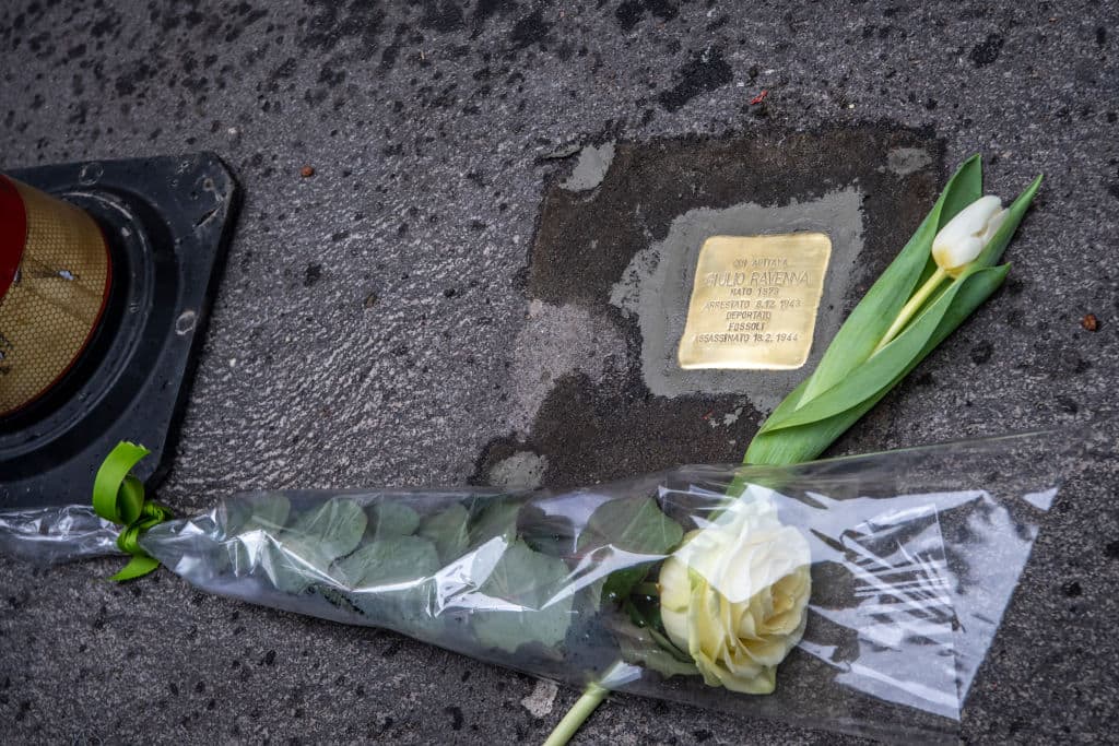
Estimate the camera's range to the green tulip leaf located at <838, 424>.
92.7 centimeters.
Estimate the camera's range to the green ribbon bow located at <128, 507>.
108.6 centimeters.
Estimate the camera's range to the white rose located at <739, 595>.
79.5 centimeters.
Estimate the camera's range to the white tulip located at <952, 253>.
91.5 centimeters.
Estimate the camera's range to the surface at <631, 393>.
104.5 centimeters.
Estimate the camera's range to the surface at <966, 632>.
80.2 centimeters.
